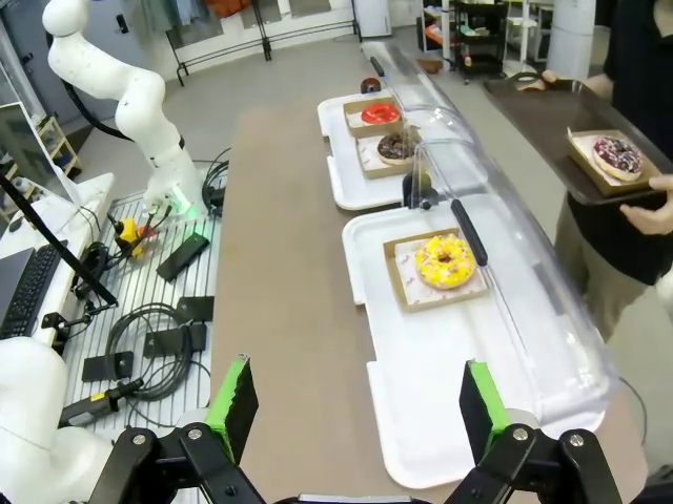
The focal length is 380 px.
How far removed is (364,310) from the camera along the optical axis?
59.4cm

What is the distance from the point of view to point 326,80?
309.2 centimetres

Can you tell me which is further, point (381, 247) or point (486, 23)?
point (486, 23)

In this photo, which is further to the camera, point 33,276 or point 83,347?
point 33,276

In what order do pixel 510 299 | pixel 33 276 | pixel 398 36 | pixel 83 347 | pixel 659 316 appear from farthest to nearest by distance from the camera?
pixel 398 36
pixel 659 316
pixel 33 276
pixel 83 347
pixel 510 299

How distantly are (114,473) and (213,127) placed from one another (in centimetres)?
315.5

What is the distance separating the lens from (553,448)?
84mm

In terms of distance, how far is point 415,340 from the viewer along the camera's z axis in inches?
21.30

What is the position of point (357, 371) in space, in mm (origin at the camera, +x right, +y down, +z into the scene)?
(28, 159, 532)

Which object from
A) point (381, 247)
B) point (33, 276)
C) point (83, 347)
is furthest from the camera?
point (33, 276)

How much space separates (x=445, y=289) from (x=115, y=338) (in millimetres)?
736

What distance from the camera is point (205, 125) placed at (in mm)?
2909

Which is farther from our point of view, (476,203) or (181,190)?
(181,190)

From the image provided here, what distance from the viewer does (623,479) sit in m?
0.346

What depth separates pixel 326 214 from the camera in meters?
0.737

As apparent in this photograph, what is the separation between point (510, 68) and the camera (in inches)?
109.01

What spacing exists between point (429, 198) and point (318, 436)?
0.433 meters

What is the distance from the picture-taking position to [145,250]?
3.250 ft

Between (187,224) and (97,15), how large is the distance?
342.5 centimetres

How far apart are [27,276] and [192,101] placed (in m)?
2.973

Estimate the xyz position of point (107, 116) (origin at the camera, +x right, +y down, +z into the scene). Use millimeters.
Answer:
(-2596, -1643, 3529)

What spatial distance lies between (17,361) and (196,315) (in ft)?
1.583

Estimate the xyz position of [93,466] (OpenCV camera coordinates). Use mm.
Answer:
(-330, 278, 383)
